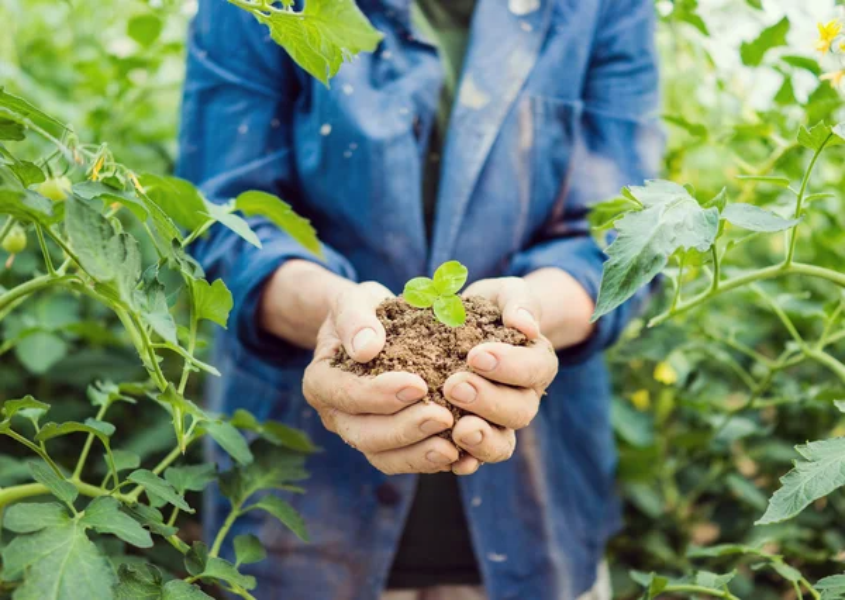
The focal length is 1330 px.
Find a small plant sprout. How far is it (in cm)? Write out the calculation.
Location: (440, 293)
Edges: (409, 282), (462, 303)
Apparent size = sqrt((462 - 409)**2 + (303 - 282)**2) = 57 px
Real size ~ 2.8 cm
Depth = focal length * real size / apparent size = 1330 * 2.8 / 57 = 65.3 cm
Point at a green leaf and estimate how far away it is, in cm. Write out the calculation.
Location: (652, 240)
Edges: (593, 319), (692, 197)
Apparent size = sqrt((692 - 593)**2 + (319 - 197)**2) = 157 px
Real size ~ 6.9 cm
Depth = focal length * real size / apparent size = 1330 * 6.9 / 157 = 58.5 cm
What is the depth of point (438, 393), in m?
0.662
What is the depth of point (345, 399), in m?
0.666
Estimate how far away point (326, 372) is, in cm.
68.2
